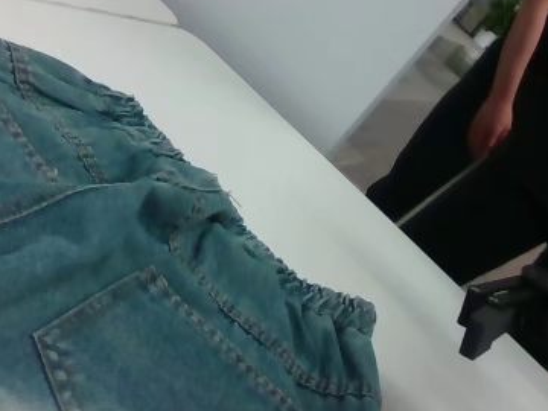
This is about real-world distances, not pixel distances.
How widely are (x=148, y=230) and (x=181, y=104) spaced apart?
274 millimetres

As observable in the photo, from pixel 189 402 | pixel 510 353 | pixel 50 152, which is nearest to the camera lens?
pixel 189 402

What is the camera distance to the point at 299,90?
0.943 meters

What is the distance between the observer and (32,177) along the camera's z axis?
1.551 feet

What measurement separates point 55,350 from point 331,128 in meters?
0.599

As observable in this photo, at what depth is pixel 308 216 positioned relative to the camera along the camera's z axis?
73.0 centimetres

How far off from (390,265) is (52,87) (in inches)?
13.31

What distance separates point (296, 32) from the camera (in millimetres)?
934

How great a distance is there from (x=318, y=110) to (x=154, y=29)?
193 millimetres

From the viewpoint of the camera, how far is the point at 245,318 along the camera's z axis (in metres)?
0.496

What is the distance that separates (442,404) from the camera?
2.030 ft

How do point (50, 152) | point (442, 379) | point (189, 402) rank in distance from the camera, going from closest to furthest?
point (189, 402) → point (50, 152) → point (442, 379)

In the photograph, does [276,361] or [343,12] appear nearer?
[276,361]

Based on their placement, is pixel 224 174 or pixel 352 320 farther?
pixel 224 174

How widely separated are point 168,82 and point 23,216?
0.384 meters

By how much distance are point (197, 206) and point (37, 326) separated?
15.3 centimetres

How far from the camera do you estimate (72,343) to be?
0.386m

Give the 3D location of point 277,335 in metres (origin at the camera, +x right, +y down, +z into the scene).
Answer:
(0.002, 0.071, 0.502)

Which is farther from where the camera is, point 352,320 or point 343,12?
point 343,12

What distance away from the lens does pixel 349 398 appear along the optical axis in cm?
49.3

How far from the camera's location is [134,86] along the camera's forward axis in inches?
27.49

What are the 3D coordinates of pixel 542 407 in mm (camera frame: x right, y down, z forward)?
(215, 162, 753)

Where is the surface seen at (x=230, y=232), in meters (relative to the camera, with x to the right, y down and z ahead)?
(-0.025, 0.016, 0.542)
